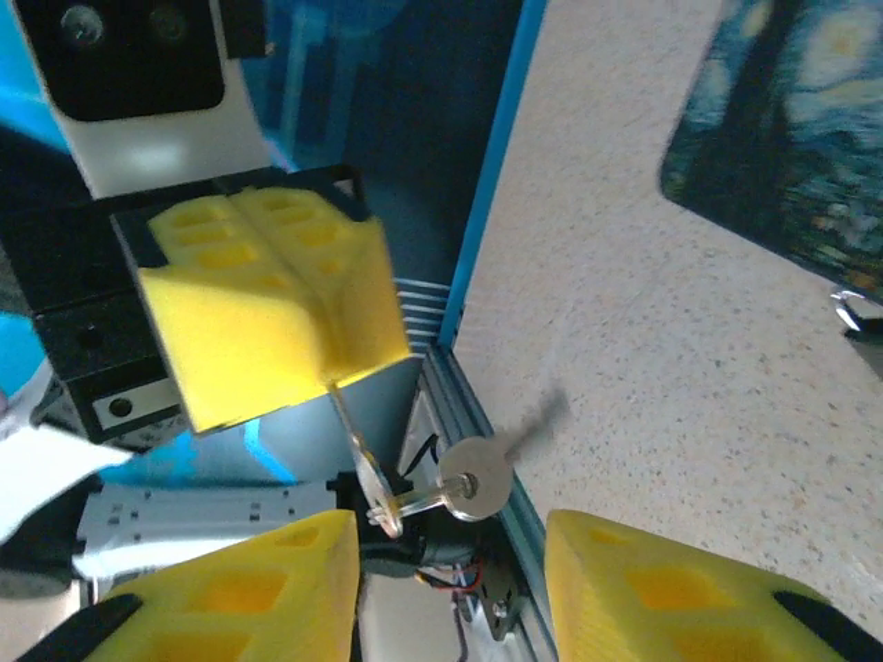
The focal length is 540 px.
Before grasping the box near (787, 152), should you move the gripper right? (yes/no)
Yes
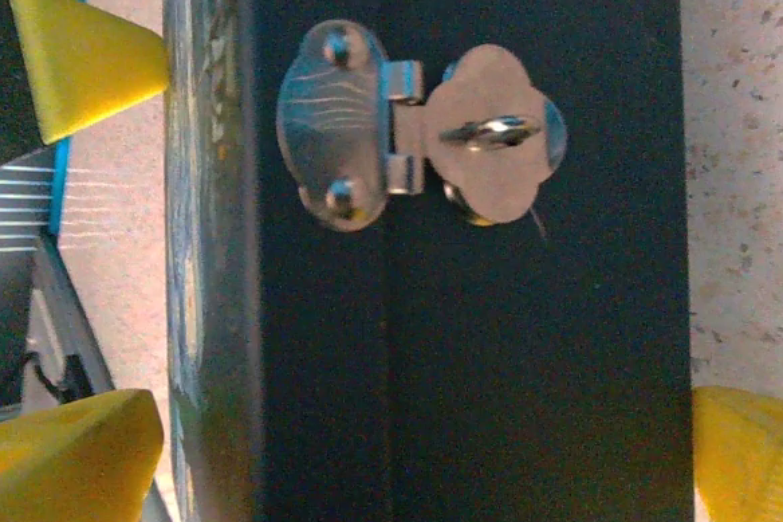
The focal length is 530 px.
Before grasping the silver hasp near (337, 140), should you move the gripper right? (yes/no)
No
